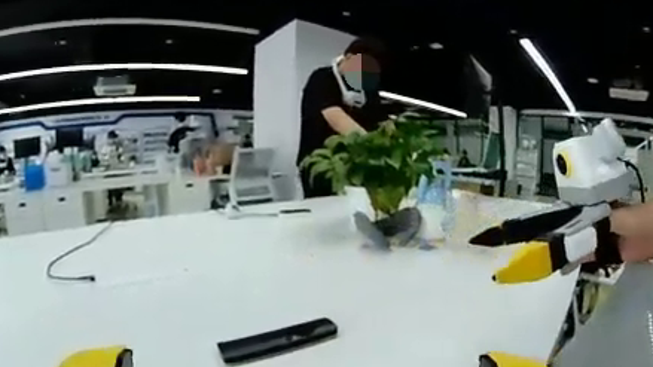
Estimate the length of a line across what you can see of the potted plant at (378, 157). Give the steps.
Actual size ≈ 21.7 cm
Edge pixels: (355, 132), (410, 191)
Size in the image = sqrt((410 - 355)^2 + (191 - 132)^2) = 81 px
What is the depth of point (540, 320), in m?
0.356
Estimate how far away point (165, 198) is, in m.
2.655
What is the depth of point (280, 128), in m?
3.418
